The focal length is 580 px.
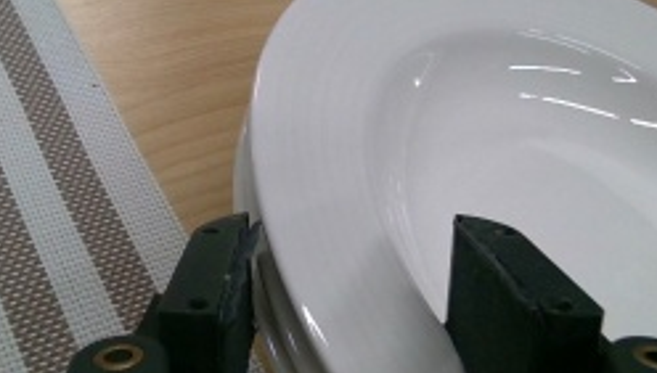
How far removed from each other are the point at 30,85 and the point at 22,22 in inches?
1.22

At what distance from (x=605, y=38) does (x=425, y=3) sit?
0.228 ft

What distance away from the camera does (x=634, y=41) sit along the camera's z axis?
0.206 meters

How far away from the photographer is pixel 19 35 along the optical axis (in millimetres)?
186

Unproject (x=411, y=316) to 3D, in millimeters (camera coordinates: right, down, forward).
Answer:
(14, 21, 94)

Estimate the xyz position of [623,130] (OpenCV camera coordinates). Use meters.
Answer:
(0.100, -0.019, 0.202)

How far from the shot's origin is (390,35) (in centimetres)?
16.2

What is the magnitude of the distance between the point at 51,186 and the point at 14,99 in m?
0.035

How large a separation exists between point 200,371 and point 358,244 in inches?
1.49

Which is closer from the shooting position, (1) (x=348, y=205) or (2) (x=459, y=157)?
(1) (x=348, y=205)

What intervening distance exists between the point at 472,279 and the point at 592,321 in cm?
2.1

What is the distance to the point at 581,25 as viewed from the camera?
0.202 m

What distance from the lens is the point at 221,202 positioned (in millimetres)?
169

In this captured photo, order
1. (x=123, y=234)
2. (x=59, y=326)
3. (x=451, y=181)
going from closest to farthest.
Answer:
(x=59, y=326), (x=123, y=234), (x=451, y=181)

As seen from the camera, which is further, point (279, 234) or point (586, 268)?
point (586, 268)

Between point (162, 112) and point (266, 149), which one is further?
point (162, 112)

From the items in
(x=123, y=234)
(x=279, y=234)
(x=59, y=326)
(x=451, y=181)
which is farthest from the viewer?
(x=451, y=181)

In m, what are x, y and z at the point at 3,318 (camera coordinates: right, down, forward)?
(-0.075, 0.031, 0.127)

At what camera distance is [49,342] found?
127mm

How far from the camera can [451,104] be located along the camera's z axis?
182mm

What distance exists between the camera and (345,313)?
0.089 meters

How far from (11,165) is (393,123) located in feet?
0.343

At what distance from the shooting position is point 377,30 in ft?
0.523
